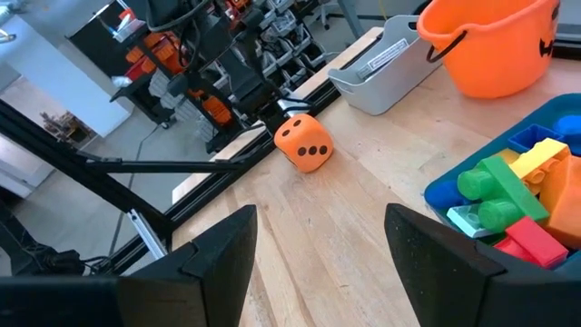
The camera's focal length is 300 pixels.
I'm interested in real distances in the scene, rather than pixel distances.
straight-line distance the point at (513,41) to the point at (339,250)	0.33 meters
the point at (221,147) depth	2.78 meters
camera-to-point at (513,41) distance	0.34 meters
the point at (106,94) distance to camera	4.65 meters
the point at (106,94) → the point at (68,121) length	0.74 meters
depth to the point at (339,250)	0.40 meters
depth reading for the point at (200,119)	2.70 meters
